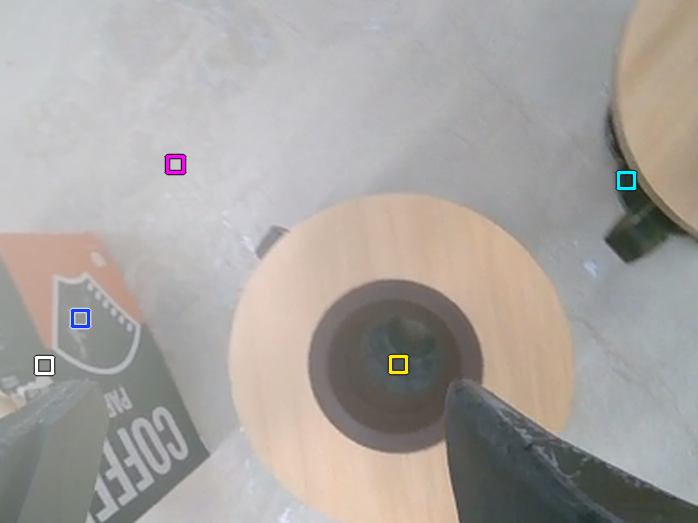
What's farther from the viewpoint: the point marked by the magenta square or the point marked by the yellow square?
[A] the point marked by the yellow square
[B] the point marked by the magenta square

B

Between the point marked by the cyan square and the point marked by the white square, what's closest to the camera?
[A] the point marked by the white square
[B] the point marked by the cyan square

A

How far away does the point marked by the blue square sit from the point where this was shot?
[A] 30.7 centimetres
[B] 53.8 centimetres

A

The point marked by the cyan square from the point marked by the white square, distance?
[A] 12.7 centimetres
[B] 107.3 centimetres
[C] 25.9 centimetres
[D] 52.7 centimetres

C

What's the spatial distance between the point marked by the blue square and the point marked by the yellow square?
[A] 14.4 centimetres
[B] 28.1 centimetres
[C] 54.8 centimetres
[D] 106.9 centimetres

A

